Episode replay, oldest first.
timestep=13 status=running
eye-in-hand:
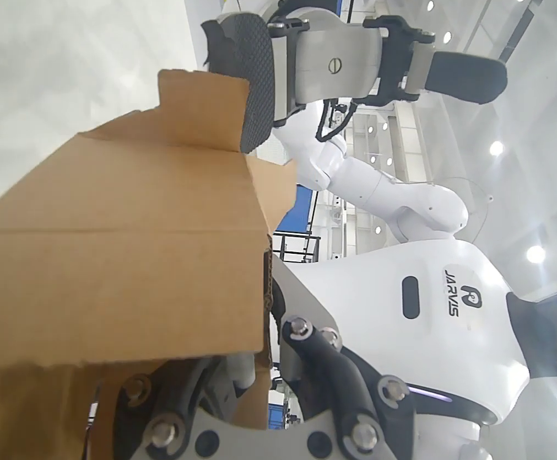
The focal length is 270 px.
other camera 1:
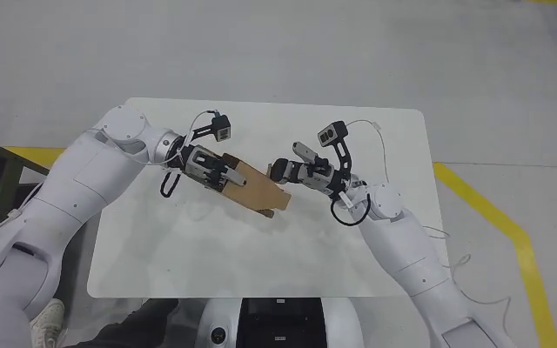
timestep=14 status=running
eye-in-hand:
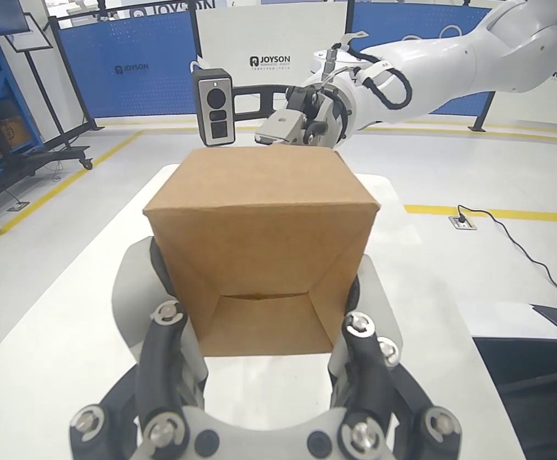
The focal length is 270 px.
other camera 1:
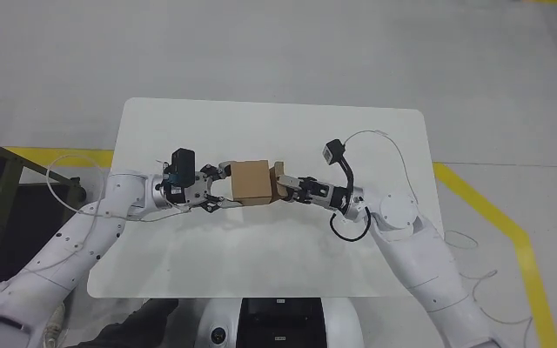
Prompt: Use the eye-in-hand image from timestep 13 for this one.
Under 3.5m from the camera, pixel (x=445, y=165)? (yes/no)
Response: No.

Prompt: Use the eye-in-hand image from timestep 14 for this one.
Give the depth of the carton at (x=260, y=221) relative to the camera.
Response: ~0.091m.

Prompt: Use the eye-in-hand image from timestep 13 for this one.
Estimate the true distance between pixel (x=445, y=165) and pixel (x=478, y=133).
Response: ~0.712m.

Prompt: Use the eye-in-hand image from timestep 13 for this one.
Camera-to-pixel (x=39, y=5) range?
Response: ~0.222m.

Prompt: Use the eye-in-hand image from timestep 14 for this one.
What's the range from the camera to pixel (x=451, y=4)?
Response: ~2.376m.

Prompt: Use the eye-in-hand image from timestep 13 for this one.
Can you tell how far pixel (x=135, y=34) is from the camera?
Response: ~0.378m.

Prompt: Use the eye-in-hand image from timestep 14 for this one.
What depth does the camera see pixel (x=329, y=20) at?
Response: ~2.491m.

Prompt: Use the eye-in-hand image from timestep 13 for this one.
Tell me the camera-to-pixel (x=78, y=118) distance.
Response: ~0.287m.

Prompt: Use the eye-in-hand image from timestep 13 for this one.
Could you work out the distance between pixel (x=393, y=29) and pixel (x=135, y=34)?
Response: ~0.389m.

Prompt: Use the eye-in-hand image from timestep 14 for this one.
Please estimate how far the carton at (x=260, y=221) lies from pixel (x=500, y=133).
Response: ~3.716m.

